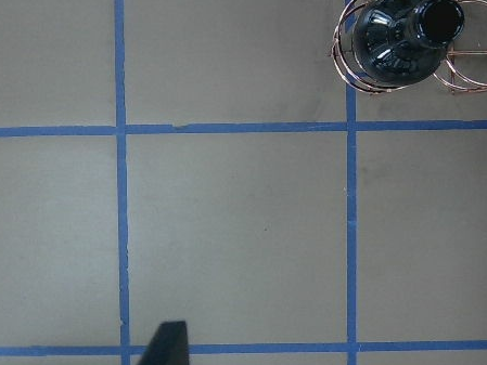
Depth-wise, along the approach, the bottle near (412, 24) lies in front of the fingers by 0.140m.
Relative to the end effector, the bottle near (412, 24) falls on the right.
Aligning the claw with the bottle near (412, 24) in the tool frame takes 0.052m to the right and 0.111m up.
